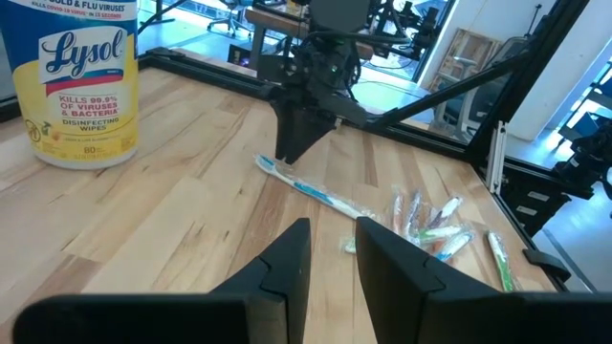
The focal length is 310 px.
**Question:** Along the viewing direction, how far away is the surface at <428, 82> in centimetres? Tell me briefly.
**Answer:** 432.6 cm.

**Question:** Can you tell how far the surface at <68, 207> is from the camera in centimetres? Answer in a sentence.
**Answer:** I'd say 29.5 cm.

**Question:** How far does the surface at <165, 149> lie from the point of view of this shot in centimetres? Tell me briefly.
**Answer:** Close to 41.6 cm.

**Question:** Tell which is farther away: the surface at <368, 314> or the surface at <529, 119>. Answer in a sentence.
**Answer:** The surface at <529, 119> is the more distant one.

